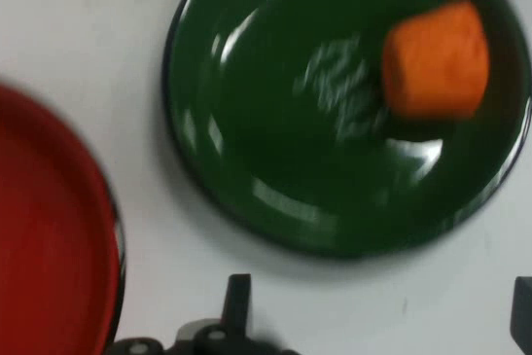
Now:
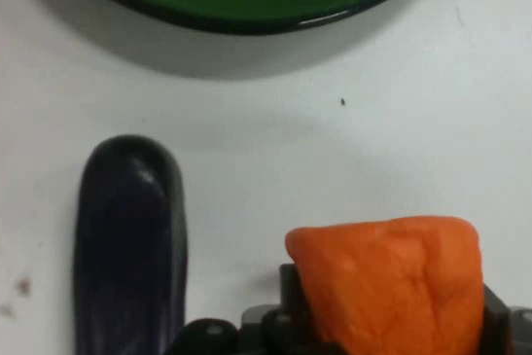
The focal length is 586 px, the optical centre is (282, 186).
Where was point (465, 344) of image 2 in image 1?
out of view
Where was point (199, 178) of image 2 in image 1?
[307, 351]
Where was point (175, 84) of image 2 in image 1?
[290, 280]
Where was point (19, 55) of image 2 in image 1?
[183, 258]
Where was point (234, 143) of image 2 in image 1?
[332, 325]
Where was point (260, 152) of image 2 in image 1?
[350, 332]
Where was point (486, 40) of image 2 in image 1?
[513, 254]
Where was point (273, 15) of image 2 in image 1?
[364, 241]
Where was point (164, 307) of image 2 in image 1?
out of view
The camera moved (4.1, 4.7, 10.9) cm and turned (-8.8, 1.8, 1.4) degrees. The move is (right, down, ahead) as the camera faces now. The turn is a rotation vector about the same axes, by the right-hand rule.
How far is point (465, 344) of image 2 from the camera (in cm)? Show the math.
In image 1: out of view, so can't triangulate
Estimated depth ≈ 14.2 cm
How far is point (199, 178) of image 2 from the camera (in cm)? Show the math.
In image 1: (307, 351)
Lens distortion: small
Corrected for the turn = (307, 351) rotated by (8.8, -1.8, -1.4) degrees = (291, 257)
Shift in x = 291 - 199 = 92 px
Pixels from centre = 291 - 282 = 9 px
Depth = (focal length × move right - pixels from centre × move ahead) / shift = (586 × 4.1 - 9 × 10.9) / 92 = (2402.6 - 98.1) / 92 = 2304.5 / 92 = 25.0 cm
